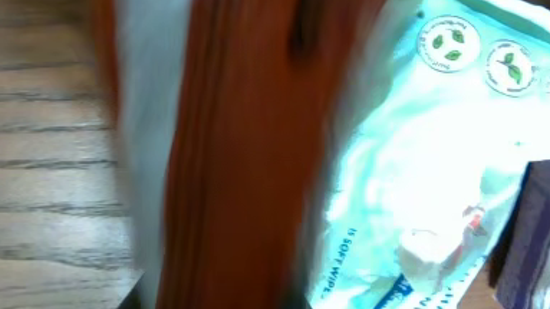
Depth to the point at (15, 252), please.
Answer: 14 centimetres
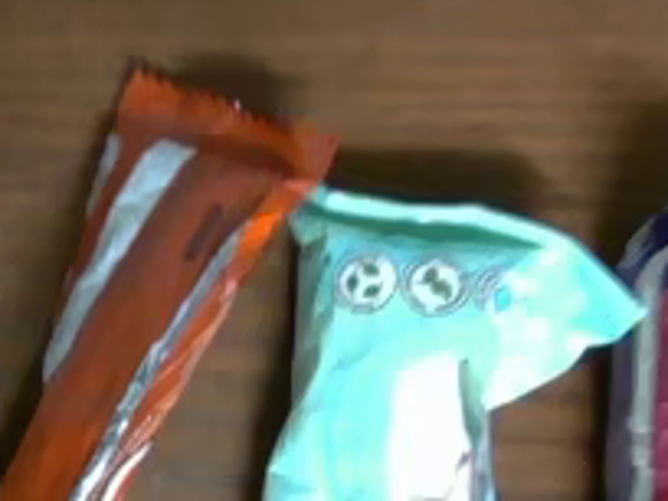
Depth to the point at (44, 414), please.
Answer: 21 centimetres
